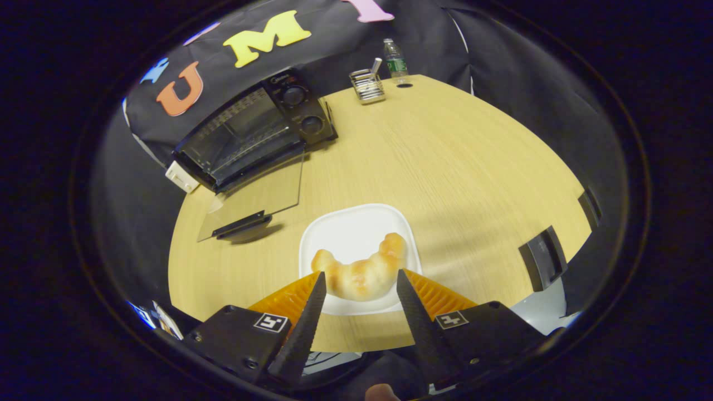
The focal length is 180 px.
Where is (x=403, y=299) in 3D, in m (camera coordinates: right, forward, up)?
(0.036, 0.113, -0.080)

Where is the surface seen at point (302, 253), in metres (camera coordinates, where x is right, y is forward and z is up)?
(-0.067, 0.208, -0.069)

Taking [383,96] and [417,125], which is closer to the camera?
[417,125]

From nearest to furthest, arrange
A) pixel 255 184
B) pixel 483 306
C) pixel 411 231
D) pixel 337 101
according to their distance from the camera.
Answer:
1. pixel 483 306
2. pixel 411 231
3. pixel 255 184
4. pixel 337 101

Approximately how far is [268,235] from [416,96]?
1.685ft

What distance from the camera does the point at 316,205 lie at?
25.7 centimetres

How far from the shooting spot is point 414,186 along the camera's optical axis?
0.227 meters

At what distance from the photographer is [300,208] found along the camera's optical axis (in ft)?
0.866

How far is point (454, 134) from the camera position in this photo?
0.261m

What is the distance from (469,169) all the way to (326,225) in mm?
221

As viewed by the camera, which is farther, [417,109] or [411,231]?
[417,109]

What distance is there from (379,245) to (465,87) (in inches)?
44.16

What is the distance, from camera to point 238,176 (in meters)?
0.329

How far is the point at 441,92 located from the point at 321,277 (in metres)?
0.570

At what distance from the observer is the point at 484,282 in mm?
133

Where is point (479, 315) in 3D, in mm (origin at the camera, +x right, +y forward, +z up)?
(64, 57, -65)

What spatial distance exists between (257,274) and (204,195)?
0.468 m

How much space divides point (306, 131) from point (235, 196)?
23.3cm

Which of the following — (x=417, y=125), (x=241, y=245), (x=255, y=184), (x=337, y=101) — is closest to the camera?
(x=241, y=245)

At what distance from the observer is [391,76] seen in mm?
490

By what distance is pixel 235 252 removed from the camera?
251 millimetres

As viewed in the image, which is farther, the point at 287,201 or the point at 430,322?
the point at 287,201

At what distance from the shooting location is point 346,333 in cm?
14.1
